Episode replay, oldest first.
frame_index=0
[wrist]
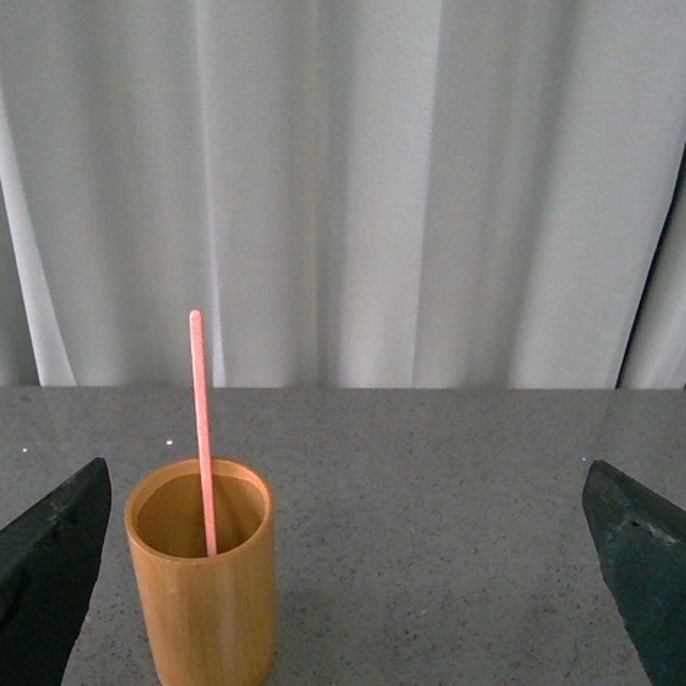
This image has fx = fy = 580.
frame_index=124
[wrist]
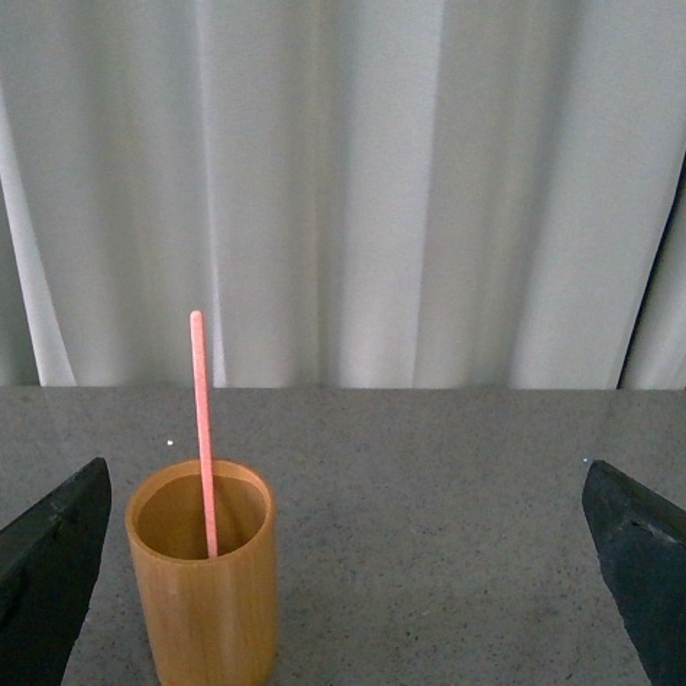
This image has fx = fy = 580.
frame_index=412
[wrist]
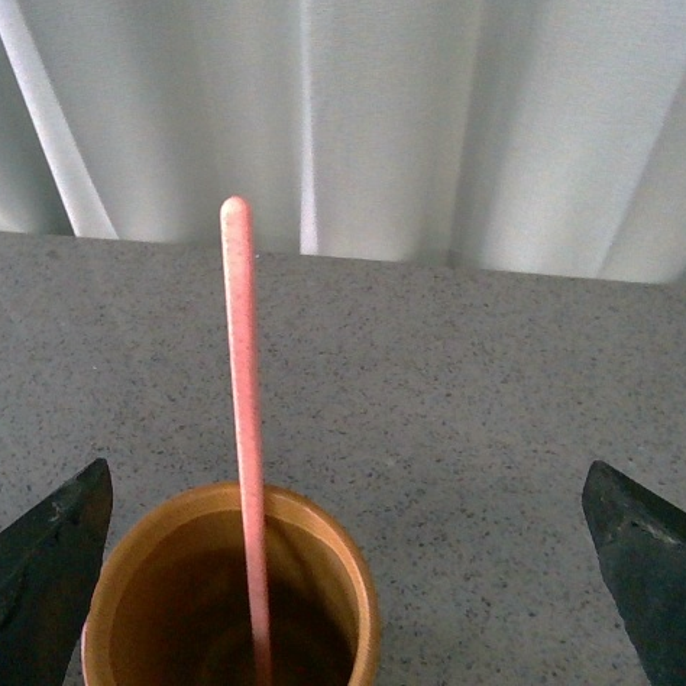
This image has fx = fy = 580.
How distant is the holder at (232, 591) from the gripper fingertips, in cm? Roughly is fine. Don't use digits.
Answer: Fourteen centimetres.
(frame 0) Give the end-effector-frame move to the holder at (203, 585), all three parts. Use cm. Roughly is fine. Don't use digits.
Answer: Left: five centimetres, then down: eighteen centimetres, then forward: eleven centimetres.
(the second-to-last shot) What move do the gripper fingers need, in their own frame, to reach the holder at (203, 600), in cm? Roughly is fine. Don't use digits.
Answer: Left: five centimetres, then down: nineteen centimetres, then forward: eleven centimetres.
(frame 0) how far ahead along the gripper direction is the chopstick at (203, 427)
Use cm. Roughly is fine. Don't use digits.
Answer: Twenty centimetres.
